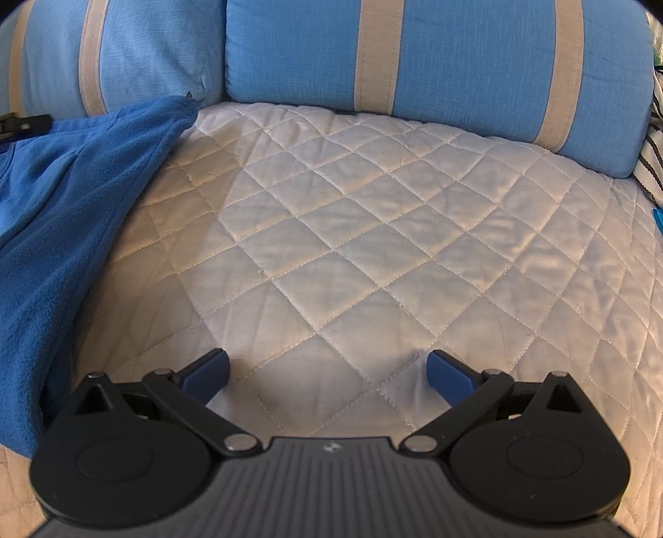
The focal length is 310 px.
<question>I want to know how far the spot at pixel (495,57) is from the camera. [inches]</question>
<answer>Approximately 9.1 inches</answer>
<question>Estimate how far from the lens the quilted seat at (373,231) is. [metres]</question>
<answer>Approximately 0.210 metres</answer>
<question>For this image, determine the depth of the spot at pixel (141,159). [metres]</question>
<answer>Approximately 0.186 metres</answer>
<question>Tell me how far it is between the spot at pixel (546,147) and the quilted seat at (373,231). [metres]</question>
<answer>Approximately 0.284 metres</answer>
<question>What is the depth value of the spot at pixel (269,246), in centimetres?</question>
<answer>Approximately 19.9 centimetres</answer>
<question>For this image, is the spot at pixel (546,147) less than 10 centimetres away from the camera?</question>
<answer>No</answer>
